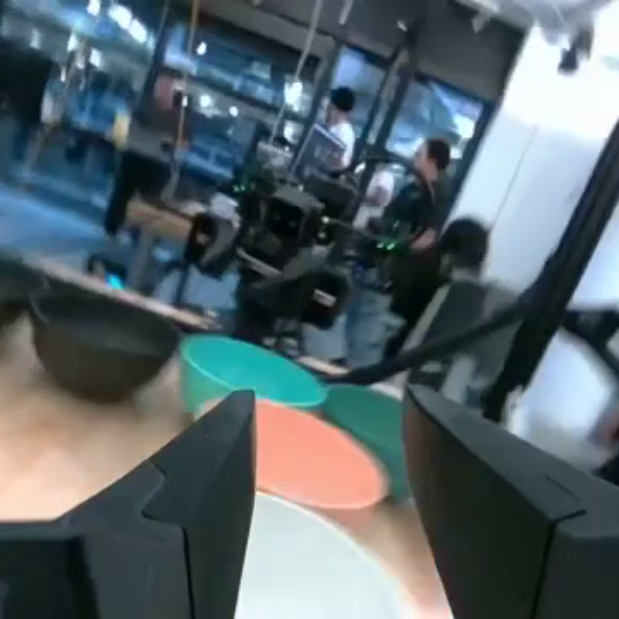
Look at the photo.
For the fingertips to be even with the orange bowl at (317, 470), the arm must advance 30 cm.
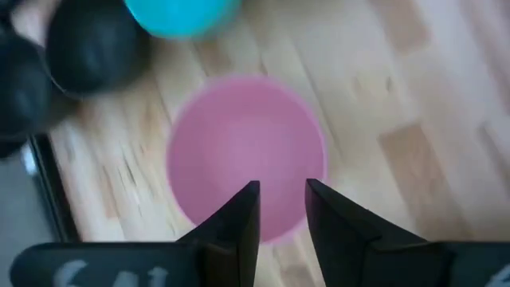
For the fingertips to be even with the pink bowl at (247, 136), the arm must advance 17 cm.
